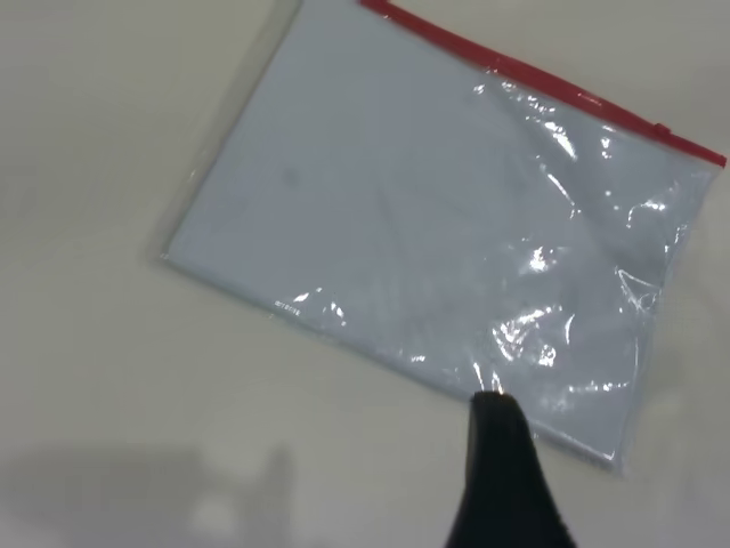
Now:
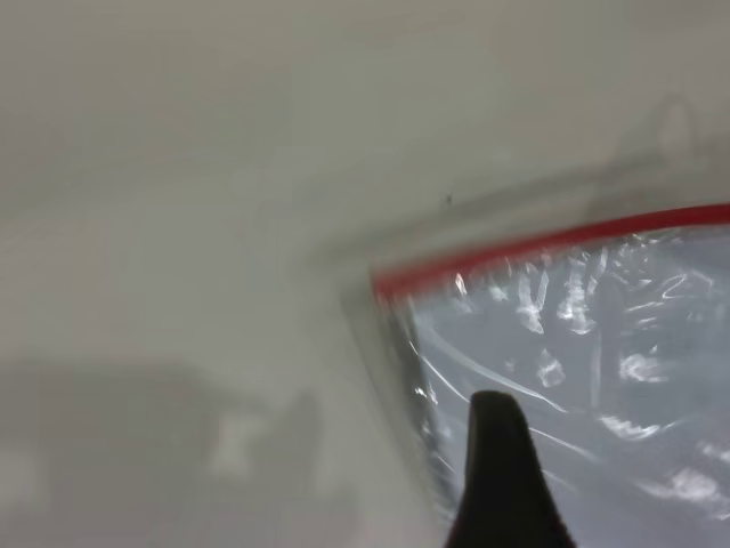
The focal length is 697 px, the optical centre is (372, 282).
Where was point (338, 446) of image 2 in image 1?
[312, 428]
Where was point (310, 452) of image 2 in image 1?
[289, 431]
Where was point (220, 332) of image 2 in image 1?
[217, 332]
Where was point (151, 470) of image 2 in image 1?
[158, 440]
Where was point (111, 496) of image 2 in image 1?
[125, 459]
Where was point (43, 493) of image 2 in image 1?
[72, 455]
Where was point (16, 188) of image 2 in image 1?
[60, 218]
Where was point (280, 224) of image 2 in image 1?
[267, 247]
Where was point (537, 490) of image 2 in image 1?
on the gripper
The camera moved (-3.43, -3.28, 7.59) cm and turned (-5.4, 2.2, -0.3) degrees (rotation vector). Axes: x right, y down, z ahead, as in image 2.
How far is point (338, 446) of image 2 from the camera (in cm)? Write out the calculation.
Match in image 1: (312, 428)
Lens distortion: small
Without the rotation = (312, 428) rotated by (5.4, -2.2, 0.3) degrees = (285, 361)
Disparity in y = 361 − 446 = -85 px
Pixels from centre = 361 − 282 = 79 px
Depth = (focal length × move down − pixels from centre × move ahead) ÷ disparity = (697 × (-3.28) − 79 × 7.59) ÷ (-85) = (-2286.16 − 599.61) ÷ (-85) = -2885.77 ÷ (-85) = 34.0 cm
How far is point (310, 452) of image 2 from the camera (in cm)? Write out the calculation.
Match in image 1: (289, 431)
Lens distortion: small
Without the rotation = (289, 431) rotated by (5.4, -2.2, 0.3) degrees = (263, 364)
Disparity in y = 364 − 452 = -88 px
Pixels from centre = 364 − 282 = 82 px
Depth = (focal length × move down − pixels from centre × move ahead) ÷ disparity = (697 × (-3.28) − 82 × 7.59) ÷ (-88) = (-2286.16 − 622.38) ÷ (-88) = -2908.54 ÷ (-88) = 33.1 cm
